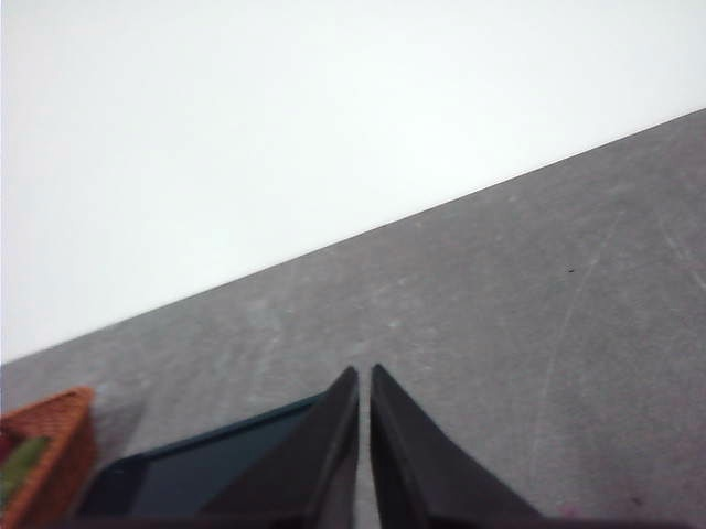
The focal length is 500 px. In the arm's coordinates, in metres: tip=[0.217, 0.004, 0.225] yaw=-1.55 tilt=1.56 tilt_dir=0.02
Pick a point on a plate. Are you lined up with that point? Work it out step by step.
Plate: at (182, 476)
Spot straight below the gripper: below the picture
Error right in the picture ≈ -0.253 m
Error up in the picture ≈ 0.237 m
Picture right, in the arm's axes = (cos(yaw), sin(yaw)) = (cos(-1.55), sin(-1.55)) = (0.021, -1.000)
Picture up, in the arm's axes = (-sin(yaw), cos(yaw)) = (1.000, 0.021)
Move = error right × picture right + error up × picture up = -0.253 × (0.021, -1.000) + 0.237 × (1.000, 0.021) = (0.232, 0.258) m
Goal = tip + move = (0.217, 0.004) + (0.232, 0.258) = (0.449, 0.262) m
Distance to move = √(0.232² + 0.258²) = 0.347 m
Lined up (within 0.02 m)? 0.347 ≥ 0.02, so no
